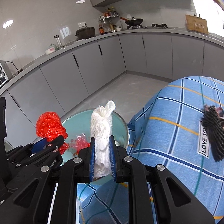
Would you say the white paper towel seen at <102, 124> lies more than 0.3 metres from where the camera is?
no
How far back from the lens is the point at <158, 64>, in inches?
50.9 inches
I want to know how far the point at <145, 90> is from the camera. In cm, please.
138.8 centimetres
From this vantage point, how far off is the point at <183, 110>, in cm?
22.5 centimetres
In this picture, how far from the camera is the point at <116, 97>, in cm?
138.6 centimetres
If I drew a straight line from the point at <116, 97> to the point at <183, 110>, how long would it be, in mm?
1182 millimetres
